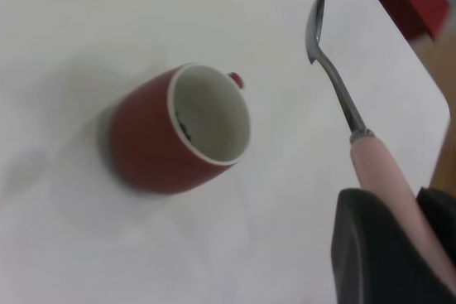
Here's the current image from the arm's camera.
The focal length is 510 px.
Question: How wide do my fingers need to spread to hold the red cup? Tell me briefly.
Answer: That'd be about 11.0 cm.

Question: How distant is the red cup at (184, 151) from the handle at (398, 195)? Tell me briefly.
Answer: About 22.8 cm, straight-line.

Question: Could you estimate how far the handle at (398, 195) is from the camera? Tell me briefly.
Answer: Roughly 12.0 cm.

Question: In this picture, how far from the camera is the red cup? Tell me briefly.
Answer: 34.1 cm, roughly.

